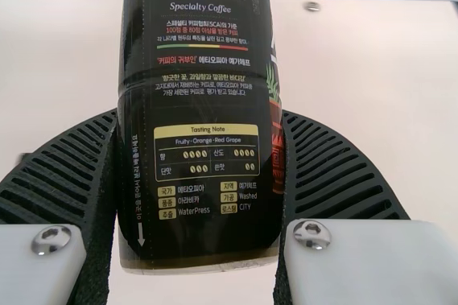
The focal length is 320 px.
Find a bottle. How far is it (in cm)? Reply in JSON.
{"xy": [200, 139], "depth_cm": 9.1}
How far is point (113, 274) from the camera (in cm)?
21.2
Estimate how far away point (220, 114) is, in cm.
9.4
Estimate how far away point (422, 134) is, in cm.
26.6
